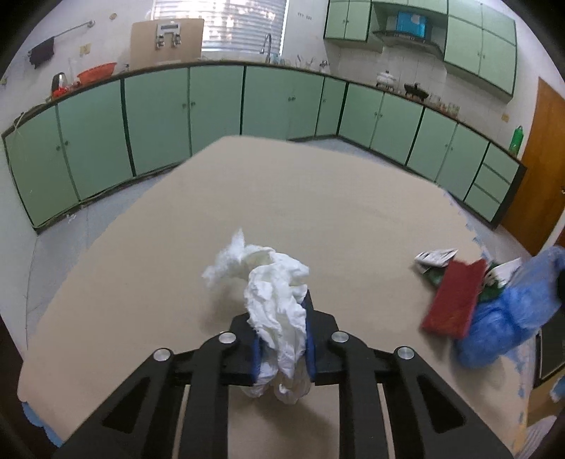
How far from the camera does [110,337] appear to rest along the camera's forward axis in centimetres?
11.4

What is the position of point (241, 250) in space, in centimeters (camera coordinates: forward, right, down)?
(11.7, -2.3, 0.6)

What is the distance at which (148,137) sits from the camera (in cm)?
106.7

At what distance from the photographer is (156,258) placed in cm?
17.7

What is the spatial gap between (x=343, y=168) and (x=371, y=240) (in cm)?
19.1

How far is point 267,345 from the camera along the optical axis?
81 millimetres

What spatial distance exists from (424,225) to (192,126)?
58.47 inches

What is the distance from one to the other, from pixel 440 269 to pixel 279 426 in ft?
0.646

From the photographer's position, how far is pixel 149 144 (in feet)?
3.618

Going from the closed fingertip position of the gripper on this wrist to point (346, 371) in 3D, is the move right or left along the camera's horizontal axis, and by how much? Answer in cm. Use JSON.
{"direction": "right", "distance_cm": 2.1}

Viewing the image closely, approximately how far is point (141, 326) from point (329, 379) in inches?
5.49

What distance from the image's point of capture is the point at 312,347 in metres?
0.076

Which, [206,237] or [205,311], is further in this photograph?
[206,237]

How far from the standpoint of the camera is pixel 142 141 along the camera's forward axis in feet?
3.452

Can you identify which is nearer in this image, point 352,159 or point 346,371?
point 346,371

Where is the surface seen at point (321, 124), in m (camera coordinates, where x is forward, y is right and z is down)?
(2.067, 0.420, -1.248)

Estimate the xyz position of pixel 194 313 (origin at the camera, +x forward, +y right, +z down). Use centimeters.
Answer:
(14.6, -6.6, 5.4)

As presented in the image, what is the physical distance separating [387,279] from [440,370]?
10.4cm

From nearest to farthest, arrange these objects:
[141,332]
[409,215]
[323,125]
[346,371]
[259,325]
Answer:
[346,371] < [259,325] < [141,332] < [409,215] < [323,125]

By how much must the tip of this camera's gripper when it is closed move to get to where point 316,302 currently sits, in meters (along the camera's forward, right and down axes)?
(0.036, 0.027, 0.014)

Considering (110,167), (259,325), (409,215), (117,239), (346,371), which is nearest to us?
(346,371)

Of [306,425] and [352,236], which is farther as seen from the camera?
[352,236]

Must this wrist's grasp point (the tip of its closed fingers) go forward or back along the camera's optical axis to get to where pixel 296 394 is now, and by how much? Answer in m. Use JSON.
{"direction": "back", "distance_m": 0.043}

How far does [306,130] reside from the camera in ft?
6.485

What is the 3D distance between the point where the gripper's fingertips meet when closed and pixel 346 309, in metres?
0.064

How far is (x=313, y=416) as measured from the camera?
0.331 feet

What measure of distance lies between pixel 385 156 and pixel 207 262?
7.732ft
